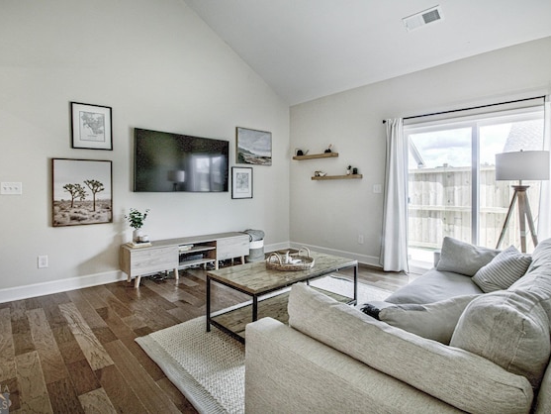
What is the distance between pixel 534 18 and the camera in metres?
3.16

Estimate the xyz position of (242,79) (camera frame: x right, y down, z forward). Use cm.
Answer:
(-54, -209, 508)

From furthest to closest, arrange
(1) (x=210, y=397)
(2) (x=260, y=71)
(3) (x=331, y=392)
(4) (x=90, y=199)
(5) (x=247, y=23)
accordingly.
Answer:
1. (2) (x=260, y=71)
2. (5) (x=247, y=23)
3. (4) (x=90, y=199)
4. (1) (x=210, y=397)
5. (3) (x=331, y=392)

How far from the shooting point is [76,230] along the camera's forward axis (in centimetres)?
348

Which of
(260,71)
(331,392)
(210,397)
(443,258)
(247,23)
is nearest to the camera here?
(331,392)

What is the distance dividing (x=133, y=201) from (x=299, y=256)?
230cm

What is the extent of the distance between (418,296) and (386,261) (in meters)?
2.25

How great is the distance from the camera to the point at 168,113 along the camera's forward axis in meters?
4.19

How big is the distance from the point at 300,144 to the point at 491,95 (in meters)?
2.86

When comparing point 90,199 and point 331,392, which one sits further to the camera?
point 90,199

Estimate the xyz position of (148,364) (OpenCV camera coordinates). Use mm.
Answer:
(-840, 1044, 2025)

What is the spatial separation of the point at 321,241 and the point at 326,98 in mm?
2399

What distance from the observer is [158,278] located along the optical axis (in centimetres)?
389

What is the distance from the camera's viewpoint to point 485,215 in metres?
3.83

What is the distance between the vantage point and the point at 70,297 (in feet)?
10.5

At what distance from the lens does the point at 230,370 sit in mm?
1981

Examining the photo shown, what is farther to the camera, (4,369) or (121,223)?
(121,223)

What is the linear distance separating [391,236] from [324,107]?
237 centimetres

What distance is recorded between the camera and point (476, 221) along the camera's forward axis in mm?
3876

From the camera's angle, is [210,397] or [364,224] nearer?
[210,397]

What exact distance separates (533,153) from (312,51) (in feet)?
9.57

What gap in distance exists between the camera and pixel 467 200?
396 centimetres

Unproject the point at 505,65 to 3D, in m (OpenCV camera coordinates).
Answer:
(2.54, -1.56, 3.53)
